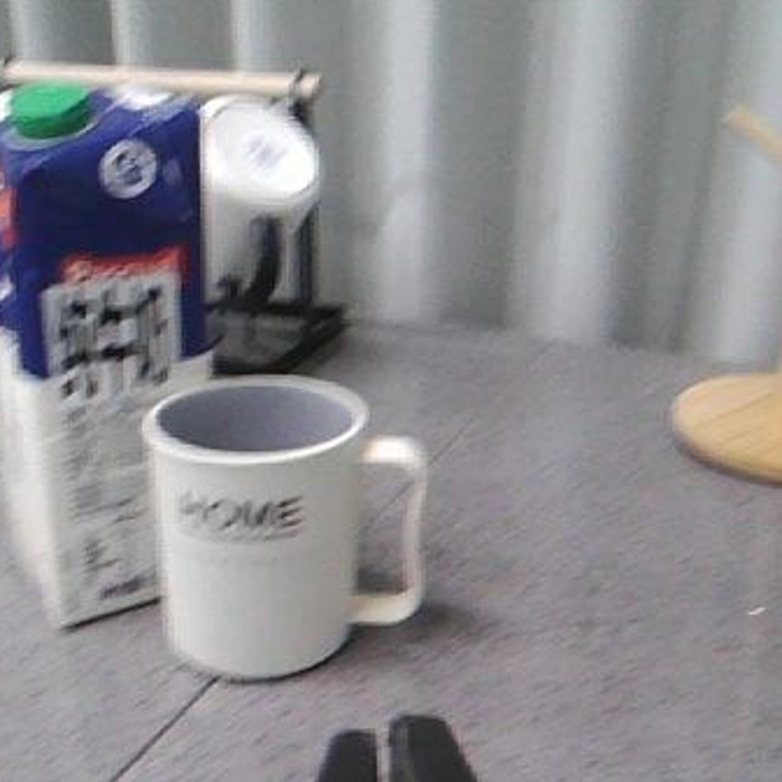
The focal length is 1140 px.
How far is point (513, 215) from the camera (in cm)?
84.1
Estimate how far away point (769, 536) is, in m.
0.557
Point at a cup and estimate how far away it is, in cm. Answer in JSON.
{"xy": [240, 529], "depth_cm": 41.4}
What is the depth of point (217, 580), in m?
0.427
